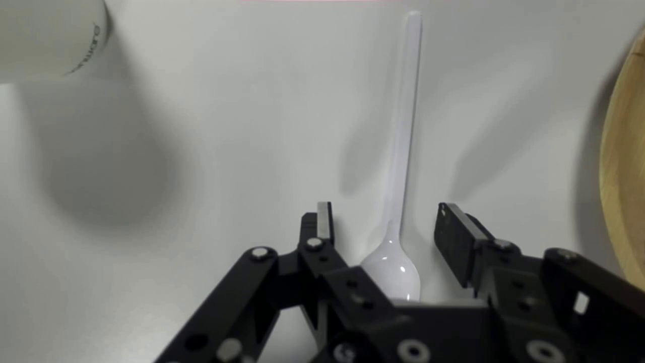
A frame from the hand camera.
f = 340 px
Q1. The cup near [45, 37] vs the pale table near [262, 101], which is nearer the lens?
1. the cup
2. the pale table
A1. 1

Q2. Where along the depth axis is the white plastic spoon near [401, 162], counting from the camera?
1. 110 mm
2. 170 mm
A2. 2

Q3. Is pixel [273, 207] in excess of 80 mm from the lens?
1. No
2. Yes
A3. 2

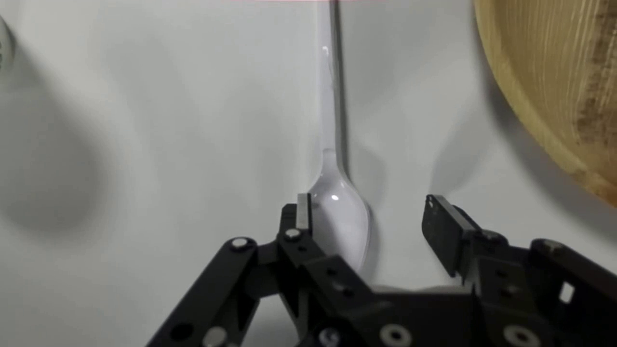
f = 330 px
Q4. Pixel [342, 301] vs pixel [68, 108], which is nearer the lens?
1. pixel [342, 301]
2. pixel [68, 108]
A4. 1

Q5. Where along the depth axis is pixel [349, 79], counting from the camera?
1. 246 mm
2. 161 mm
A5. 2

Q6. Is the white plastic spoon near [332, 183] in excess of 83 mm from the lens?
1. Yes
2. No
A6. 1

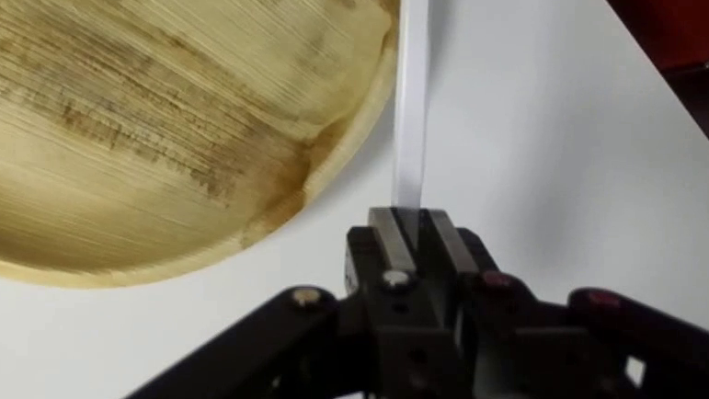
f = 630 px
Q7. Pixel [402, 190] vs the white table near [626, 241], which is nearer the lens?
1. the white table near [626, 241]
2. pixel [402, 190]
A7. 2

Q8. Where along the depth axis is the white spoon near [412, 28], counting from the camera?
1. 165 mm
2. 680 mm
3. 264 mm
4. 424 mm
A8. 1

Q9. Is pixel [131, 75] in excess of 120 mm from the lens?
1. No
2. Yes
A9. 2

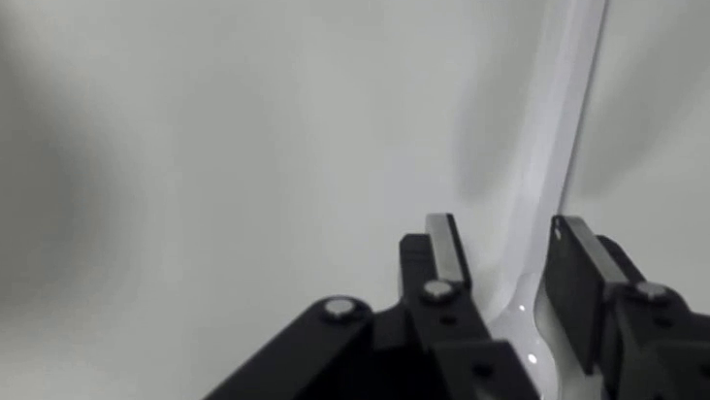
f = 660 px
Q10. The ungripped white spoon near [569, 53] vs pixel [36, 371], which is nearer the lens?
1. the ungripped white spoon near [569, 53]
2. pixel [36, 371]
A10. 1

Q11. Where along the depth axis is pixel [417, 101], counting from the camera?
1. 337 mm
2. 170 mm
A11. 2

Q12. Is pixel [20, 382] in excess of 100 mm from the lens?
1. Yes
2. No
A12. 1

